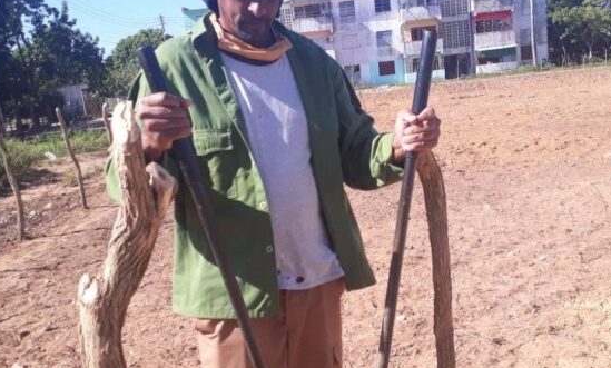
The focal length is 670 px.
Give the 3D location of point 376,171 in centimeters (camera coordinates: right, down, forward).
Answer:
(21, -4, 201)

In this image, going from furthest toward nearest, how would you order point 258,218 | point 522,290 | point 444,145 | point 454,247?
1. point 444,145
2. point 454,247
3. point 522,290
4. point 258,218

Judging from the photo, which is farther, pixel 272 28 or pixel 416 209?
pixel 416 209

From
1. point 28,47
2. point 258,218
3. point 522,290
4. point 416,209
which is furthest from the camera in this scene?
point 28,47

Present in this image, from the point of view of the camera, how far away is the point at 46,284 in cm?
701

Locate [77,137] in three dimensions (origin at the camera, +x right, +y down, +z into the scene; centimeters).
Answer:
(-706, -144, 2118)

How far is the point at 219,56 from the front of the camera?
1939 millimetres

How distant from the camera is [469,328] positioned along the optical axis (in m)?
4.23

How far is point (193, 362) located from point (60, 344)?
134 centimetres

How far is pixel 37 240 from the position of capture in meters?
9.51

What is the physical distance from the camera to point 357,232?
2.16 m

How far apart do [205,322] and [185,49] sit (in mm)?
794

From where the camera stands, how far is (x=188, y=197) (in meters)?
1.85

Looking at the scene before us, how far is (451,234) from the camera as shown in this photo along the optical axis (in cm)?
669

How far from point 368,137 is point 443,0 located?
40274 mm

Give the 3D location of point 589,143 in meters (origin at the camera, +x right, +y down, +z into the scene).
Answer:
(4.55, -0.64, 10.66)

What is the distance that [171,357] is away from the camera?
4.44 m

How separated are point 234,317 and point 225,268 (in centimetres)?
31

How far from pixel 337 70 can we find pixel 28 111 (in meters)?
30.0

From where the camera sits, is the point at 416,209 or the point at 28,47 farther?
the point at 28,47

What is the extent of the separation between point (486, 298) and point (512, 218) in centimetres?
245

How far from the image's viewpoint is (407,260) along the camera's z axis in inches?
235

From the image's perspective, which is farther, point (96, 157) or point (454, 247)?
point (96, 157)
